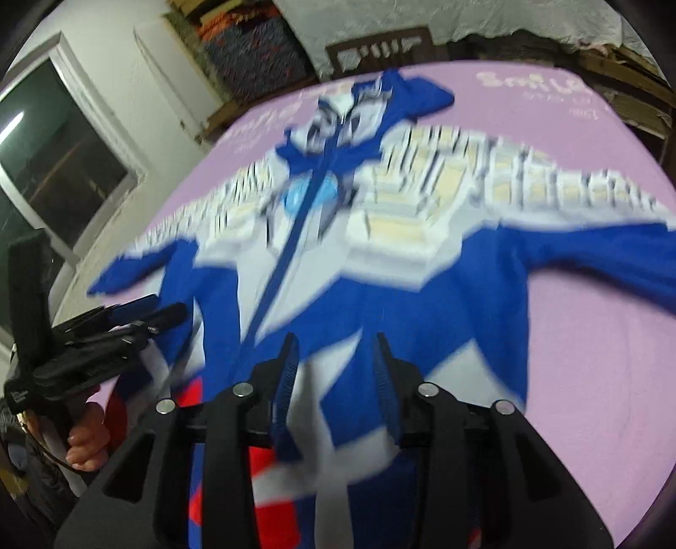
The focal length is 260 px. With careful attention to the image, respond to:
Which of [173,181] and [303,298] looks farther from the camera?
[173,181]

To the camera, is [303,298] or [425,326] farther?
[303,298]

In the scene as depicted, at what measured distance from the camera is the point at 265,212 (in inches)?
9.32

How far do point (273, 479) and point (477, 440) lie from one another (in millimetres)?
109

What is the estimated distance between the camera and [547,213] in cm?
13.5

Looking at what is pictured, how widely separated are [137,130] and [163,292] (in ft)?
3.984

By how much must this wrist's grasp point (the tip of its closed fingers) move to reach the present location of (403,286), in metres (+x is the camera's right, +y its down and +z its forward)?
(0.040, -0.030, 0.023)

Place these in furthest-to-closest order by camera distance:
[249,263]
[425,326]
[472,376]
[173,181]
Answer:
[173,181] → [249,263] → [425,326] → [472,376]

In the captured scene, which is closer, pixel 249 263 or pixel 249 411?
pixel 249 411

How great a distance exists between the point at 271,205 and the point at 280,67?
128.9 cm

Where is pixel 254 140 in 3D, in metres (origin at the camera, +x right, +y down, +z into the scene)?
(-0.161, -0.270, 0.448)

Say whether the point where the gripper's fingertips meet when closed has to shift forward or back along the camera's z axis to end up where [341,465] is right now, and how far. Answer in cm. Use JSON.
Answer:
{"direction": "back", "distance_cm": 2.3}

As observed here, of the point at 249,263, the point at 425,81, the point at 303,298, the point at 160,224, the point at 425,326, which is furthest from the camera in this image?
the point at 160,224

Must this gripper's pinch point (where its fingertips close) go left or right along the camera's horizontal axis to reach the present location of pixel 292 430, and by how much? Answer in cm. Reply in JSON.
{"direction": "left", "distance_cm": 2.4}

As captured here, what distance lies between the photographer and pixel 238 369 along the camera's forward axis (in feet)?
0.519

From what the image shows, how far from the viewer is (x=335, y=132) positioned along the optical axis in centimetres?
28.3

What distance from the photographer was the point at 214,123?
1157 millimetres

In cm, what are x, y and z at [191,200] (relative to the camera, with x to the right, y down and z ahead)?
(-25.8, -13.7, 40.2)

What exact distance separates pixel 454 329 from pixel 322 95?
1.786 feet

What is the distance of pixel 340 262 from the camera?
0.183m

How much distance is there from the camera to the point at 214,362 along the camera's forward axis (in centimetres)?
17.2

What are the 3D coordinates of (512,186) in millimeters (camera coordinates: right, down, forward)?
(133, -67, 152)

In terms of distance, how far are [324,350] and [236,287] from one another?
4.11 inches

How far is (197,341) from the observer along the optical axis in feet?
0.632

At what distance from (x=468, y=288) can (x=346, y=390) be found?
8.7cm

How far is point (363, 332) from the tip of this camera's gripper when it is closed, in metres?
0.024

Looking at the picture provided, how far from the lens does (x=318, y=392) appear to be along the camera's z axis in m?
0.133
